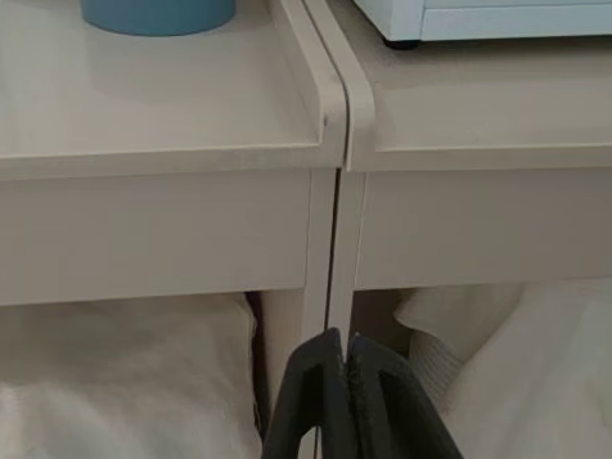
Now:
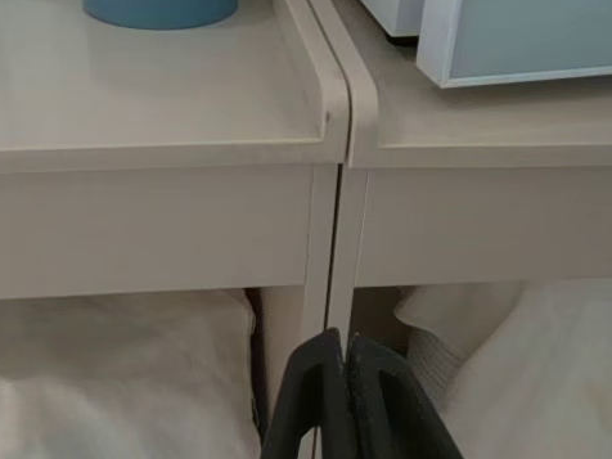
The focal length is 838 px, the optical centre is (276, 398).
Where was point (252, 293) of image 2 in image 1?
[253, 297]
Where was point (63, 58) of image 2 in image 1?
[62, 65]
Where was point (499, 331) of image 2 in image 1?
[499, 332]
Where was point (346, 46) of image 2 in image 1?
[343, 51]
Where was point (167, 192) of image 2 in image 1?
[167, 197]
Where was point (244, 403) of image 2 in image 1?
[246, 407]
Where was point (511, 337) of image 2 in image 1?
[511, 338]
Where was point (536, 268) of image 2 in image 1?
[535, 269]
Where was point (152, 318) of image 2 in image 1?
[153, 323]
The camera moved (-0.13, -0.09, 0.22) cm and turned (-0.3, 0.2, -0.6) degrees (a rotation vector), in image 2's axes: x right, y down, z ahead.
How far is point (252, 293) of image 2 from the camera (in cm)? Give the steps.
Match in image 1: (253, 297)
Lens distortion: small
Without the rotation = (253, 297) rotated by (0.3, -0.2, 0.6) degrees = (251, 292)
Parallax in x = 251 - 252 = -1 px, too small to triangulate
Depth ≈ 82.7 cm
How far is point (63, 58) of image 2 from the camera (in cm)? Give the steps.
Match in image 1: (62, 65)
Lens distortion: small
Without the rotation = (62, 65) rotated by (0.3, -0.2, 0.6) degrees = (62, 57)
Parallax in x = 62 - 63 = -1 px, too small to triangulate
Depth ≈ 55.0 cm
